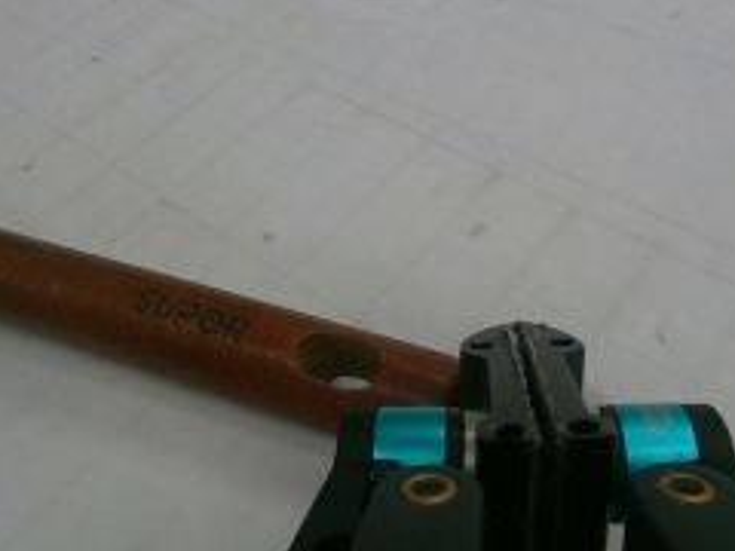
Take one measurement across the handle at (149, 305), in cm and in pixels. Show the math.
Actual size ≈ 1.7 cm
Endpoints: (133, 365), (159, 273)
Apparent size = √((159 − 133)² + (365 − 273)²) = 96 px
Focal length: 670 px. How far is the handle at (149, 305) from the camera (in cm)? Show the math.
Distance from the camera = focal length × actual size / apparent size = 670 × 1.7 / 96 = 11.9 cm
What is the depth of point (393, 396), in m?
0.10
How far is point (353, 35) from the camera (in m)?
0.18
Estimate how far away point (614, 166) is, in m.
0.15
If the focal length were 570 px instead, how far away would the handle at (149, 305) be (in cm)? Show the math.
Distance from the camera = focal length × actual size / apparent size = 570 × 1.7 / 96 = 10.1 cm
